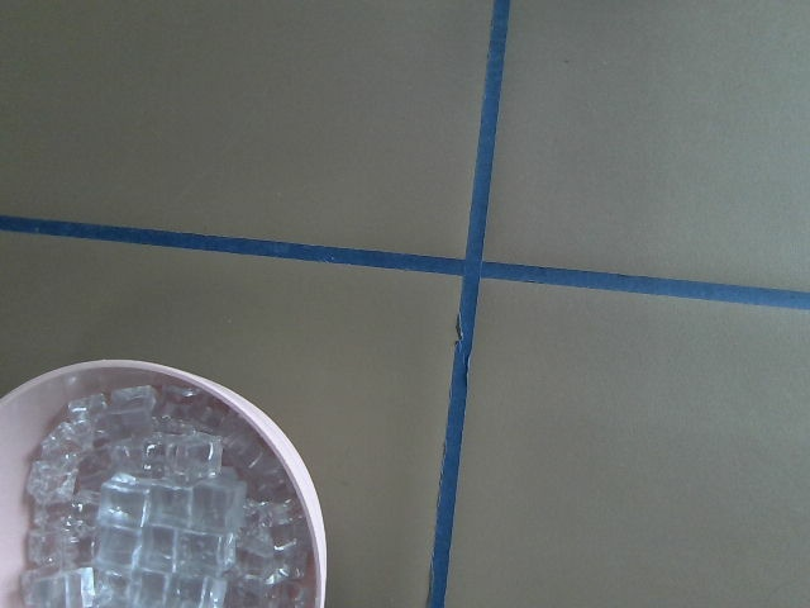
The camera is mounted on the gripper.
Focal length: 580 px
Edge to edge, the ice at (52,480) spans 0.029 m.
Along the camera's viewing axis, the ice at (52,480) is 0.328 m out.
